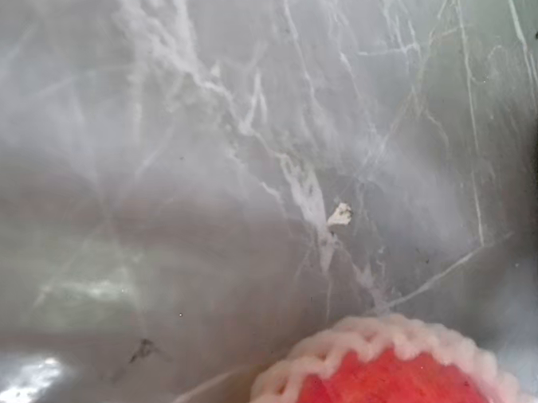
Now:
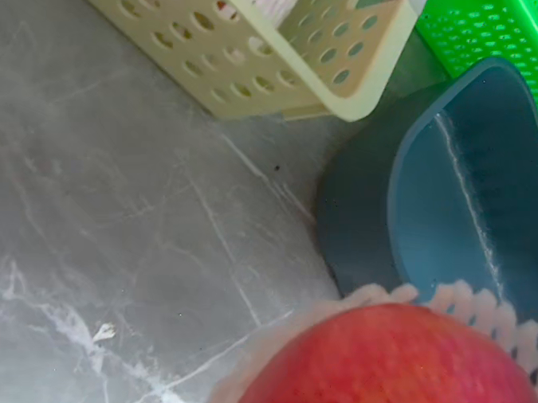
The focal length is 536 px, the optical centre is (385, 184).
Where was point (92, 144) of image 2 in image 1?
out of view
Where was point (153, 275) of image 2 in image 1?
[401, 146]
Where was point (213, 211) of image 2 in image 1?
[472, 74]
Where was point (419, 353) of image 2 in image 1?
moved
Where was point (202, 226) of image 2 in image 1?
[458, 92]
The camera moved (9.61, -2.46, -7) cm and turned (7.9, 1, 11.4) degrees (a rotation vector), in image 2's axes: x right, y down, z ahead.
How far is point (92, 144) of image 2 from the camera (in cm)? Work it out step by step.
Match in image 1: out of view, so can't triangulate
Depth ≈ 20.3 cm
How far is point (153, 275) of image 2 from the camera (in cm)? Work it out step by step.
Match in image 1: (401, 146)
Lens distortion: small, but non-square pixels can throw off triangulation
Depth ≈ 21.8 cm
